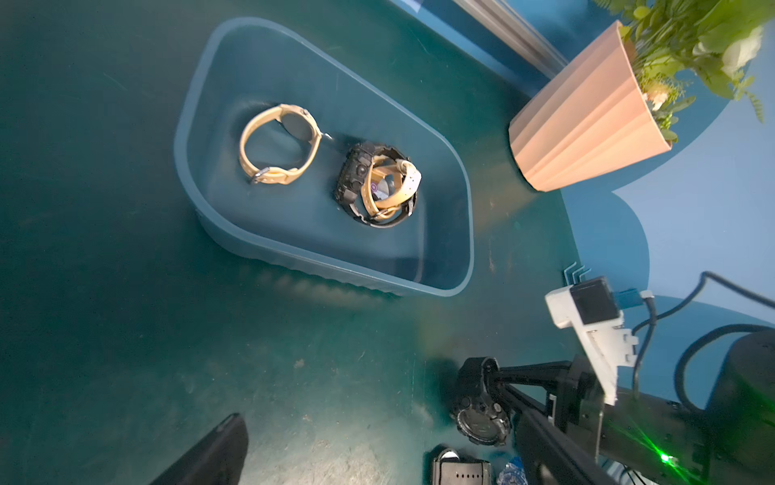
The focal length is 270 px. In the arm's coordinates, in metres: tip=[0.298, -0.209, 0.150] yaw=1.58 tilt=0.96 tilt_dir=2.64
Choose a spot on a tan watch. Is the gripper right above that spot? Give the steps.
Tan watch: at (292, 115)
Spot straight below the gripper: (277, 383)
Offset right in the picture ≈ -0.019 m (measured in the arm's xy plane; from this camera angle, the point appears right of the landing spot)
Offset up in the picture ≈ 0.200 m
Picture right, in the arm's axes = (cos(yaw), sin(yaw)) = (cos(1.58), sin(1.58)) = (-0.009, 1.000)
Picture up, in the arm's axes = (-sin(yaw), cos(yaw)) = (-1.000, -0.009)
Move = offset right · picture right + offset up · picture up = -0.019 · (-0.009, 1.000) + 0.200 · (-1.000, -0.009) = (-0.200, -0.021) m
Target = tip + move = (0.298, -0.209) + (-0.200, -0.021) = (0.098, -0.230) m
Length of the move = √((-0.200)² + (-0.021)²) = 0.201 m
Lined up (within 0.02 m)? 0.201 ≥ 0.02, so no
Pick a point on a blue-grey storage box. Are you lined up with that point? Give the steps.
Blue-grey storage box: at (281, 224)
Spot straight below the gripper: (277, 383)
Offset right in the picture ≈ -0.012 m
Offset up in the picture ≈ 0.114 m
Picture right, in the arm's axes = (cos(yaw), sin(yaw)) = (cos(1.58), sin(1.58)) = (-0.009, 1.000)
Picture up, in the arm's axes = (-sin(yaw), cos(yaw)) = (-1.000, -0.009)
Move = offset right · picture right + offset up · picture up = -0.012 · (-0.009, 1.000) + 0.114 · (-1.000, -0.009) = (-0.114, -0.013) m
Target = tip + move = (0.298, -0.209) + (-0.114, -0.013) = (0.184, -0.222) m
Length of the move = √((-0.114)² + (-0.013)²) = 0.115 m
Lined up (within 0.02 m)? 0.115 ≥ 0.02, so no
